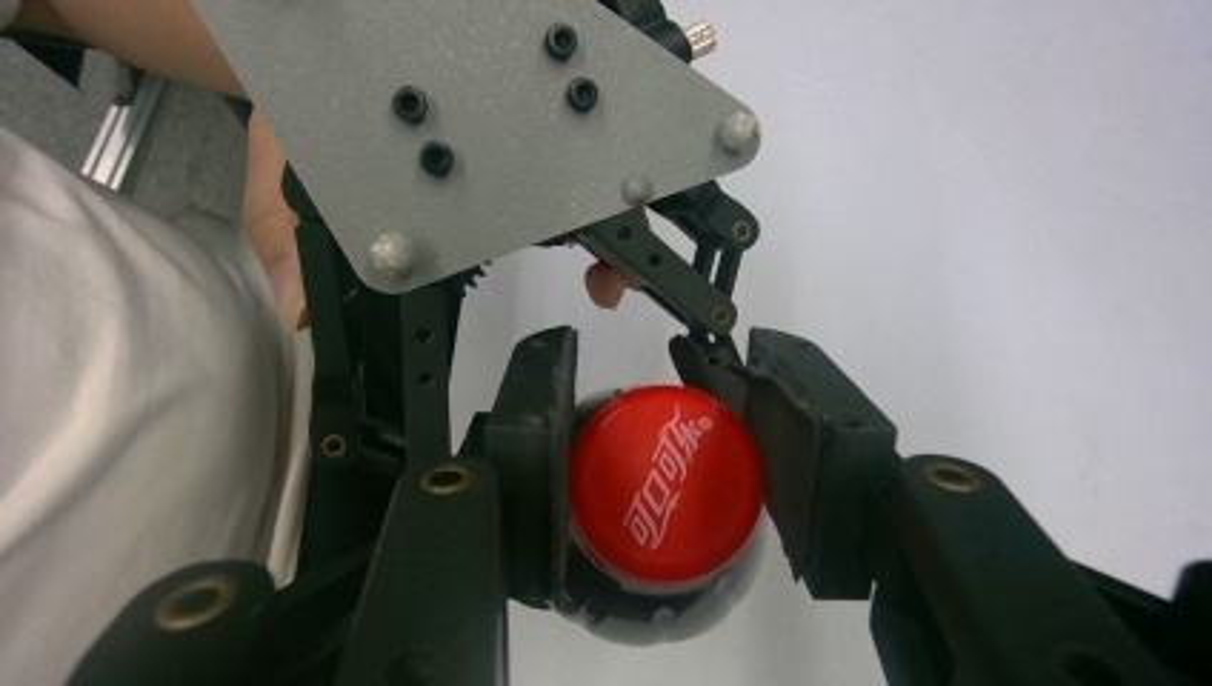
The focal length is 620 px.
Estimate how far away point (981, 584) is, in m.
0.054
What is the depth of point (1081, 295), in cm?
31.9
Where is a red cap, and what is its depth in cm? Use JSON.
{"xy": [664, 481], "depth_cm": 8.9}
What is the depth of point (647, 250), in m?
0.156
